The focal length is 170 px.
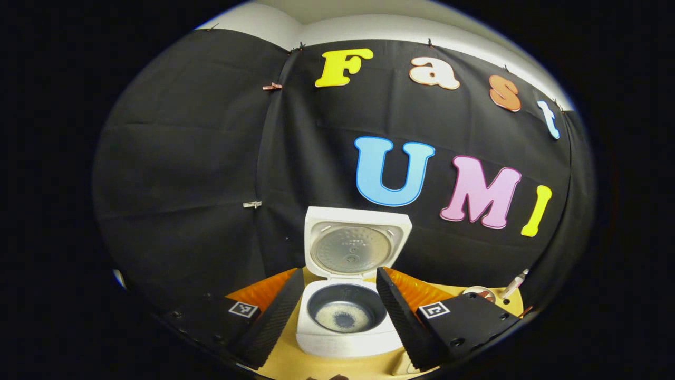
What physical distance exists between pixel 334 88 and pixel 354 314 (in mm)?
1058

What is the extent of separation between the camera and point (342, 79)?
0.641m

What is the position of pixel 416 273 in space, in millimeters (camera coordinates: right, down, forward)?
(377, 439, 673)

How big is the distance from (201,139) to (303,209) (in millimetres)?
634

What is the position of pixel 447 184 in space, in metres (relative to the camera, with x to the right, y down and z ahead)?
(0.440, -0.044, 0.581)

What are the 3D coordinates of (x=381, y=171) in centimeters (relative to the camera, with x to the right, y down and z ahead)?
(17.8, -10.7, 67.9)

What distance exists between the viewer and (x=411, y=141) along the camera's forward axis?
0.609 m

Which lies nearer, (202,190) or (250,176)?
(202,190)

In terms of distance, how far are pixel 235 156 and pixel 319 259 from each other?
65.4 cm

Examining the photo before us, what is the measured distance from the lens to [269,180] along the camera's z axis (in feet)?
2.759

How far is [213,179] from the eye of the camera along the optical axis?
60.7cm

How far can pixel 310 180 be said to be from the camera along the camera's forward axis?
0.793m

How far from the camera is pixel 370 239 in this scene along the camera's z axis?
0.388m

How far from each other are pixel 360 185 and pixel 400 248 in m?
0.389

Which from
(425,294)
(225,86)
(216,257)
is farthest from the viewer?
(216,257)

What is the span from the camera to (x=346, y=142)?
71.3 cm

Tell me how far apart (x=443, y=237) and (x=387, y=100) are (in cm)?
71.9

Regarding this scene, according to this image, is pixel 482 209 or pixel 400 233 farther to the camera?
pixel 482 209

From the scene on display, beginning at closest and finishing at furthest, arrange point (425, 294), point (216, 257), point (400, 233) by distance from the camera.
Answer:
point (425, 294), point (400, 233), point (216, 257)

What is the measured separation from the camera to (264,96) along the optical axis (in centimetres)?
69.6

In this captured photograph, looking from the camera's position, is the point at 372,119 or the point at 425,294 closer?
the point at 425,294

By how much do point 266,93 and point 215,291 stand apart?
1.312m

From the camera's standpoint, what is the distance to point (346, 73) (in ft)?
2.069
